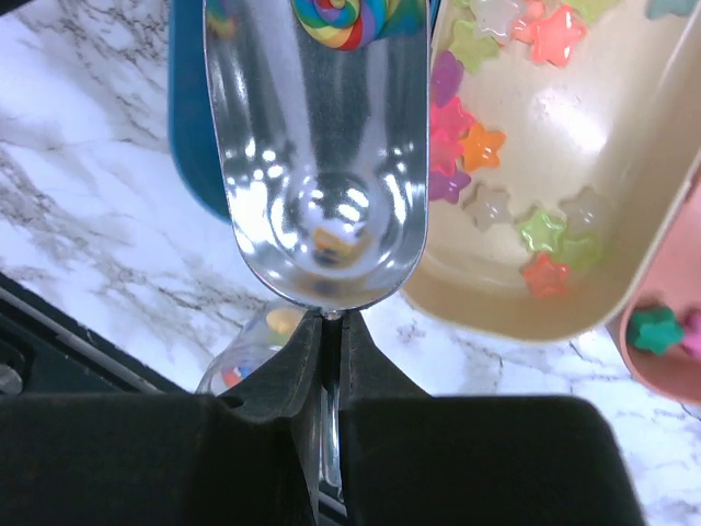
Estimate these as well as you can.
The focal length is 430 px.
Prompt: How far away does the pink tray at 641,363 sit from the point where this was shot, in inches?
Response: 7.6

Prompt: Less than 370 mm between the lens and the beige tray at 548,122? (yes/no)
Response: yes

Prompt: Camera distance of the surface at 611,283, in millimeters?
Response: 181

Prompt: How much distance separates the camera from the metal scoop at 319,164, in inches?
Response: 5.0

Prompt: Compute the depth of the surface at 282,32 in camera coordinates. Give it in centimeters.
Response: 11.4

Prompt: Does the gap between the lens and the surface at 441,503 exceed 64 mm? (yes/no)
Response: no

